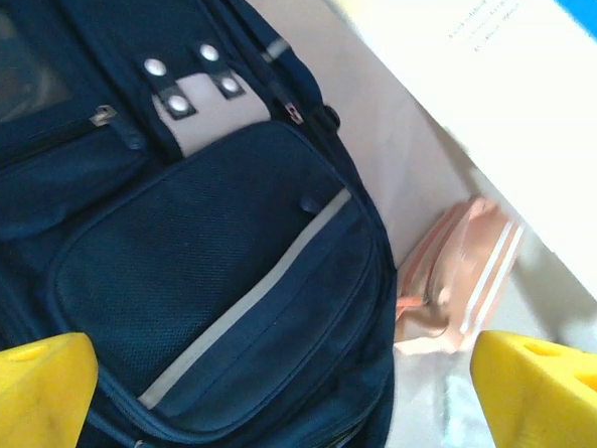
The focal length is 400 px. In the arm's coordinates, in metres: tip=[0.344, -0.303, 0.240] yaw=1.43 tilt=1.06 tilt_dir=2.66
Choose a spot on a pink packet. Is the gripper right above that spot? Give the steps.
Pink packet: at (457, 278)
Going straight down, the gripper lands at: (131, 396)
Error right in the image ≈ 0.311 m
Error up in the image ≈ 0.122 m
Image right, in the arm's axes = (cos(yaw), sin(yaw)) = (cos(1.43), sin(1.43)) = (0.140, 0.990)
Image up, in the arm's axes = (-sin(yaw), cos(yaw)) = (-0.990, 0.140)
Move = error right · image right + error up · image up = 0.311 · (0.140, 0.990) + 0.122 · (-0.990, 0.140) = (-0.077, 0.325) m
Target = tip + move = (0.344, -0.303) + (-0.077, 0.325) = (0.267, 0.022) m
Length of the move = √((-0.077)² + 0.325²) = 0.334 m
Lined up (within 0.02 m)? 0.334 ≥ 0.02, so no
